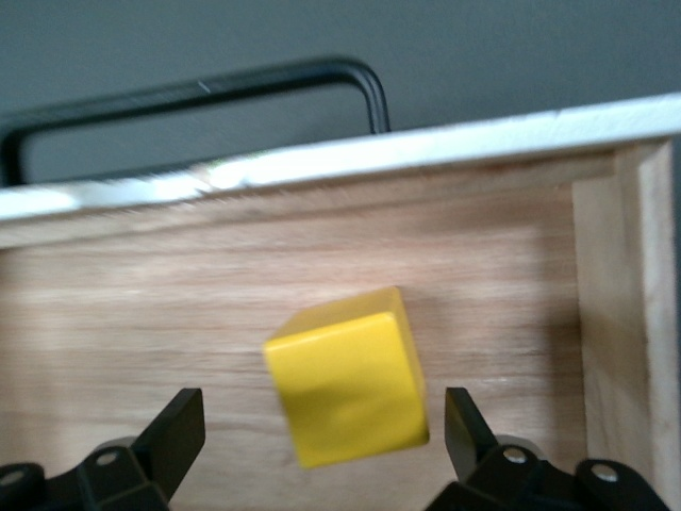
1. Let me check the distance from pixel column 439, row 302 to the block at column 346, row 375. Use centimetres. Number only.
6.6
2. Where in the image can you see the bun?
Not found.
